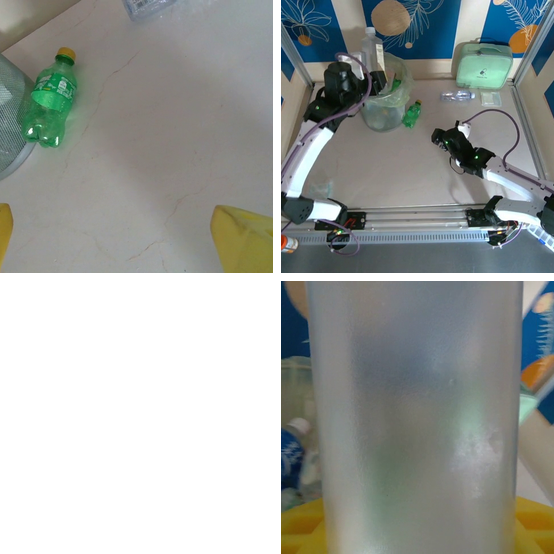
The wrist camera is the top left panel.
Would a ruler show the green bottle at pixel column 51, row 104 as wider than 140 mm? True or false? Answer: False.
